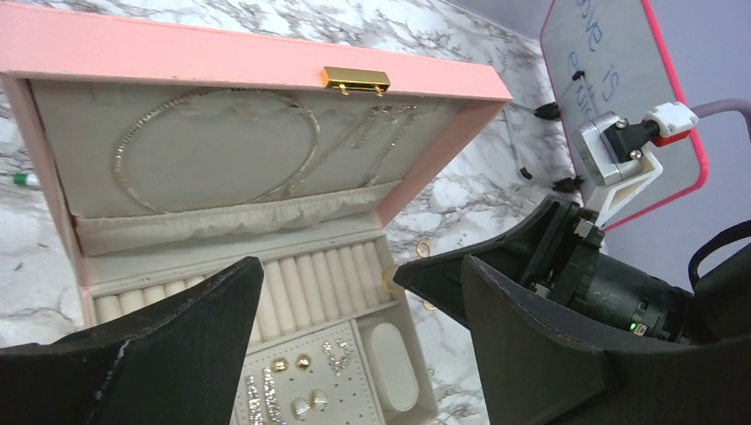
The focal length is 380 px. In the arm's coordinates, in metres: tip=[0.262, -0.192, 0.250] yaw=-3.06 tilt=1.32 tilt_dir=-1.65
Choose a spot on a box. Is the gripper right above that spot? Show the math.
Box: at (228, 146)
Going straight down, the gripper lands at: (226, 329)
Offset right in the image ~ -0.048 m
Offset up in the image ~ 0.068 m
Image right, in the arm's axes = (cos(yaw), sin(yaw)) = (cos(-3.06), sin(-3.06)) = (-0.997, -0.082)
Image up, in the arm's axes = (-sin(yaw), cos(yaw)) = (0.082, -0.997)
Move = offset right * image right + offset up * image up = -0.048 * (-0.997, -0.082) + 0.068 * (0.082, -0.997) = (0.053, -0.064) m
Goal = tip + move = (0.262, -0.192) + (0.053, -0.064) = (0.315, -0.256) m
Length of the move = sqrt(0.053**2 + (-0.064)**2) = 0.083 m
Lined up (within 0.02 m)? 0.083 >= 0.02, so no
